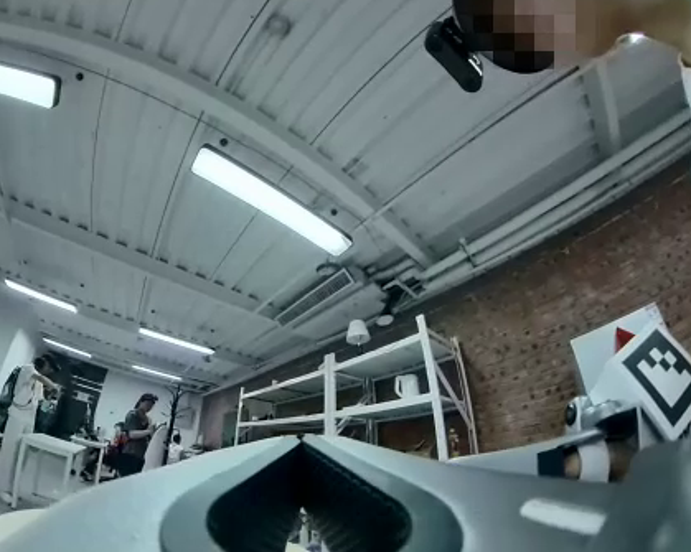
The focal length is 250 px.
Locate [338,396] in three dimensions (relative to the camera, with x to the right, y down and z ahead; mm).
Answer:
(-42, 1457, 2819)

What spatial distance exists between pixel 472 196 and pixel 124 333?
5.783 metres

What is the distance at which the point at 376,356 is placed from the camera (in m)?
2.047

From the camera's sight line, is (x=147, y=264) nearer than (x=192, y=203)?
No

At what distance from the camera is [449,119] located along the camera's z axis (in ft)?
5.468

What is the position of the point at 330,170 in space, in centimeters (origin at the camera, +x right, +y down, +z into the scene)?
(-8.7, -74.5, 174.1)

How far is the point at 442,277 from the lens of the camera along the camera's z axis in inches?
92.21

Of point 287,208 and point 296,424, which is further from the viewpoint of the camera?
point 296,424

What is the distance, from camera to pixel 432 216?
2357 millimetres

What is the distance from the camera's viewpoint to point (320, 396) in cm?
306.9

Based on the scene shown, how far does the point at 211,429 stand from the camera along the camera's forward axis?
4.307 m

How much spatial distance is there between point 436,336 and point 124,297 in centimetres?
410.2

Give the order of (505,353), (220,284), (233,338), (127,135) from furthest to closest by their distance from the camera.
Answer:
(233,338), (220,284), (505,353), (127,135)

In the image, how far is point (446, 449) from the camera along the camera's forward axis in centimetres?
125.4

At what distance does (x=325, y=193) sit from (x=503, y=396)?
2.172 meters

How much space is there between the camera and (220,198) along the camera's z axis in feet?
6.469

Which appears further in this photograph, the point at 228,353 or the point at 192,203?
the point at 228,353

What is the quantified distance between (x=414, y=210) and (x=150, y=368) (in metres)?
5.716

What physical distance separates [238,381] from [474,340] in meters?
4.643

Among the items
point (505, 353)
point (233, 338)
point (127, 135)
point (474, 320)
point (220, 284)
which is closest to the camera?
point (127, 135)

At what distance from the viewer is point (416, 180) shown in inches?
78.82

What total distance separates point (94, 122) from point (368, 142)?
6.786ft

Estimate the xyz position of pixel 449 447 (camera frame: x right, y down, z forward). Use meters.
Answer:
(0.846, 1.250, 1.603)
